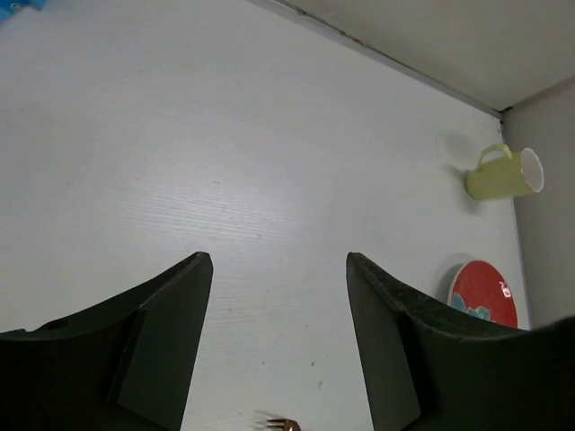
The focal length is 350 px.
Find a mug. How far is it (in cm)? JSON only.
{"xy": [512, 175], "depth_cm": 61.6}
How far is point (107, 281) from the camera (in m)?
0.333
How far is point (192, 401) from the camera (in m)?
0.355
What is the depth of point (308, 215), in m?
0.475
